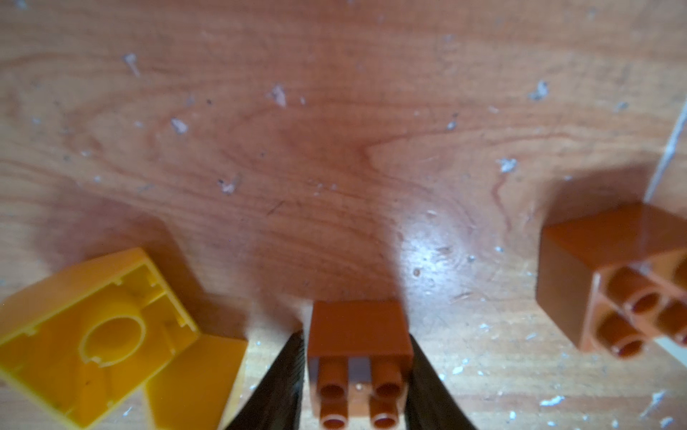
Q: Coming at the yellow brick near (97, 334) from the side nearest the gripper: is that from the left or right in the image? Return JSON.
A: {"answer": "right"}
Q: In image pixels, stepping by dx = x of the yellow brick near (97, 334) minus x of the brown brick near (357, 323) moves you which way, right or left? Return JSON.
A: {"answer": "left"}
